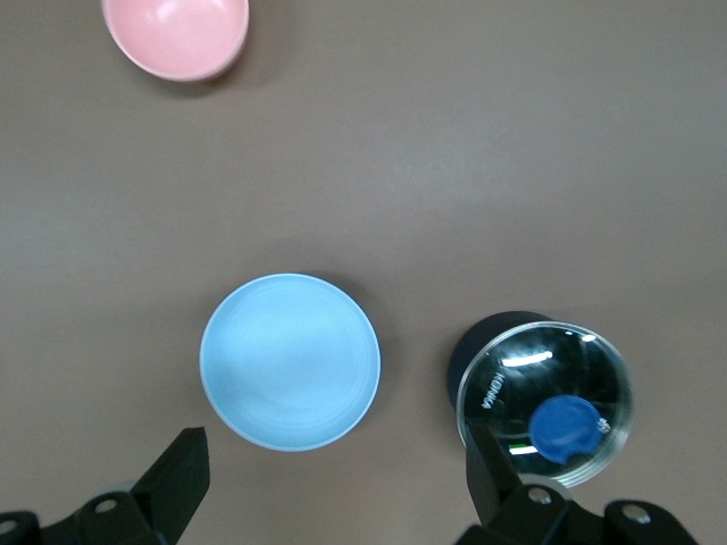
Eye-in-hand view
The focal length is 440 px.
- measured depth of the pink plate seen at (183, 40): 44.9 cm
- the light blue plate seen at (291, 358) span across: 19.5 cm
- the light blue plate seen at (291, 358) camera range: 49.8 cm
